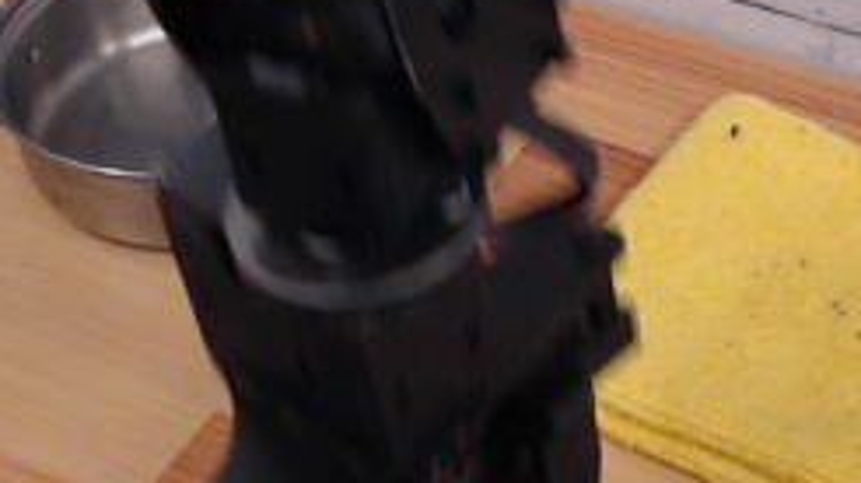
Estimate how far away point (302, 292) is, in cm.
31.3
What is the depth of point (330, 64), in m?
0.291
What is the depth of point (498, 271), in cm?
37.2
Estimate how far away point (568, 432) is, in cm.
37.3
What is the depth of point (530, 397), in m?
0.375
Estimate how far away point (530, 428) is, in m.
0.375
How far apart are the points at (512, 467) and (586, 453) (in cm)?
1.7
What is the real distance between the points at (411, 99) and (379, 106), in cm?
0.9
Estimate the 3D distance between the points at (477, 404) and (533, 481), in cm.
4.0
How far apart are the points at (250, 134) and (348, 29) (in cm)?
2.2
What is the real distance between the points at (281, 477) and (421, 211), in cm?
5.8
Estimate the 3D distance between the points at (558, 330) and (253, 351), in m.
0.056
